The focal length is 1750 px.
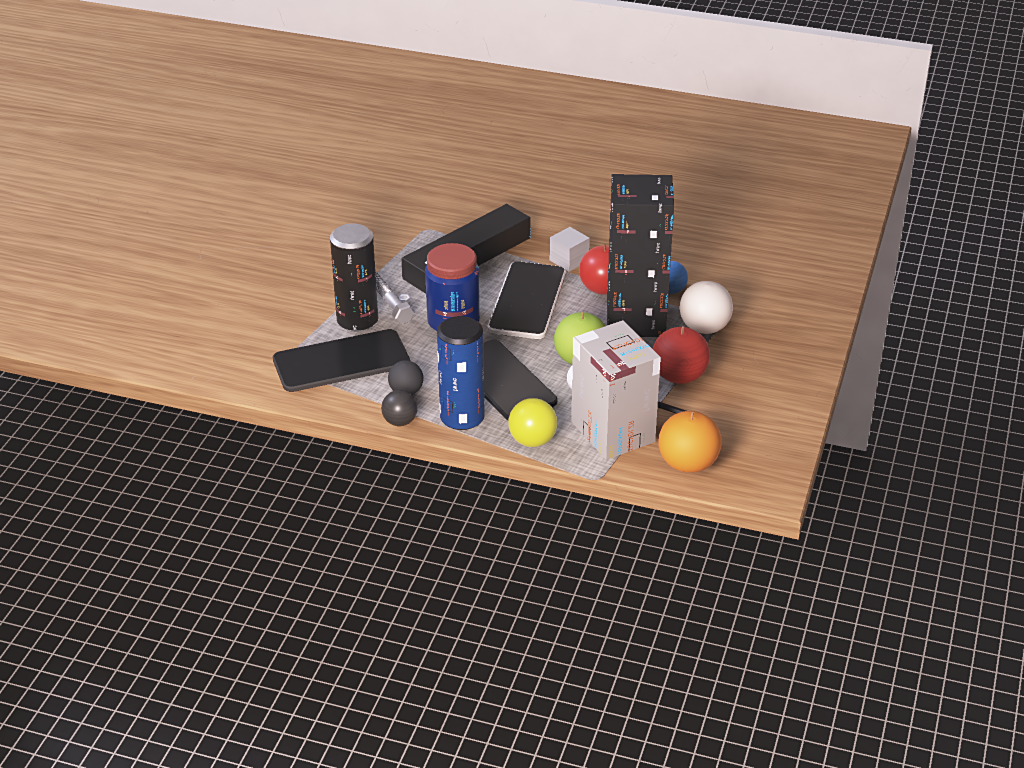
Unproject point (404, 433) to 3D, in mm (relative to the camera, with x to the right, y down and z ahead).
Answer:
(-127, 58, 2065)

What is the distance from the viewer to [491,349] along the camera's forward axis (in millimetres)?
2175

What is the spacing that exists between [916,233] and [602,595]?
1219 mm

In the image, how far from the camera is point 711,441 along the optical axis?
6.472 ft

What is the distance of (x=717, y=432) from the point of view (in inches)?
78.12

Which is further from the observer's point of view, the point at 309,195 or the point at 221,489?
the point at 221,489

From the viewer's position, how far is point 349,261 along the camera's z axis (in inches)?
84.49

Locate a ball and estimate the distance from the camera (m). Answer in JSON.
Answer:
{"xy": [532, 422], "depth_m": 2.004}

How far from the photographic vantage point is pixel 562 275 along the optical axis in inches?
90.53

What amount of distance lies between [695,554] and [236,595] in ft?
2.402

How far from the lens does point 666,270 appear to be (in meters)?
2.143

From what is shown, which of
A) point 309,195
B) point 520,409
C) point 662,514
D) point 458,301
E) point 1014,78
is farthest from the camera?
point 1014,78

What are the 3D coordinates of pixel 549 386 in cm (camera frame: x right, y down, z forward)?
(4.6, 0.3, 213.1)

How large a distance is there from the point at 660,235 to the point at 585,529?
85.9cm

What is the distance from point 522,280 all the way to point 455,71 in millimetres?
593

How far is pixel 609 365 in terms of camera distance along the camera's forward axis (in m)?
1.957

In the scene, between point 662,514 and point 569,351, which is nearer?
point 569,351

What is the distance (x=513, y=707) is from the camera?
256.5cm
